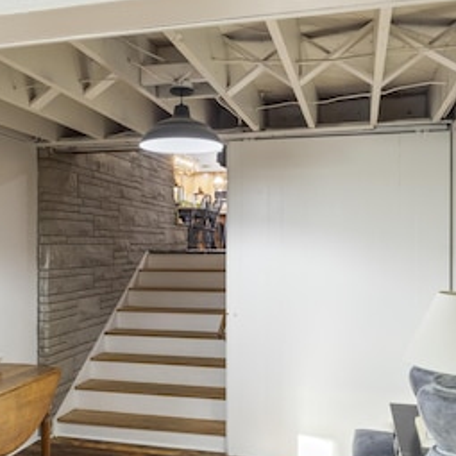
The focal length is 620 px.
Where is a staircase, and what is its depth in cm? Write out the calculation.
Position in the image: (158, 360)
Edge pixels: (122, 440), (210, 253)
Span in pixels = √((210 - 122)² + (440 - 253)²) = 207 px
Actual span ≈ 147.0 cm
Distance from the camera = focal length × actual span / span in pixels = 620 × 147.0 / 207 = 440.3 cm
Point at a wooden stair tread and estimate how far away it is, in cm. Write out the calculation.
Position in the image: (145, 422)
Edge pixels: (59, 417), (224, 428)
Span in pixels = √((224 - 59)² + (428 - 417)²) = 165 px
Actual span ≈ 107.3 cm
Distance from the camera = focal length × actual span / span in pixels = 620 × 107.3 / 165 = 403.2 cm
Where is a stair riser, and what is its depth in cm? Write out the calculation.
Position in the image: (142, 437)
Edge pixels: (54, 430), (224, 446)
Span in pixels = √((224 - 54)² + (446 - 430)²) = 171 px
Actual span ≈ 108.9 cm
Distance from the camera = focal length × actual span / span in pixels = 620 × 108.9 / 171 = 394.8 cm
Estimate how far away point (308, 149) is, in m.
3.789
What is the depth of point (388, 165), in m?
3.673
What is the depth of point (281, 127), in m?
3.879
